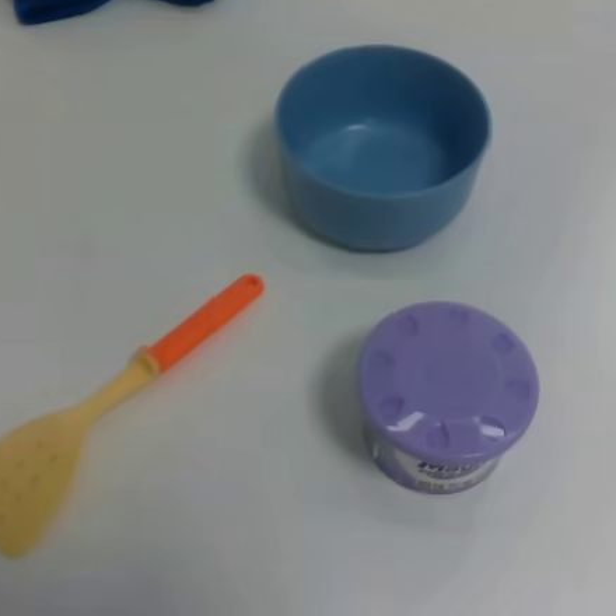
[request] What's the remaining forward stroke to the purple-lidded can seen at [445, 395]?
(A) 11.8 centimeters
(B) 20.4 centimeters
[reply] B
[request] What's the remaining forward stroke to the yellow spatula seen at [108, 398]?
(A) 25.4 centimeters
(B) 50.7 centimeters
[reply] A
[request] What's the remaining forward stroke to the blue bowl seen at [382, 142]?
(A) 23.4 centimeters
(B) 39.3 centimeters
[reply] B
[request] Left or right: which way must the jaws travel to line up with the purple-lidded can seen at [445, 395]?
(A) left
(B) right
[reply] B
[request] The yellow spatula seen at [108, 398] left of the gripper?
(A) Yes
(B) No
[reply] A
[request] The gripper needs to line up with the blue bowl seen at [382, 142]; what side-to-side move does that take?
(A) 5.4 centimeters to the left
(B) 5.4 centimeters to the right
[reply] B
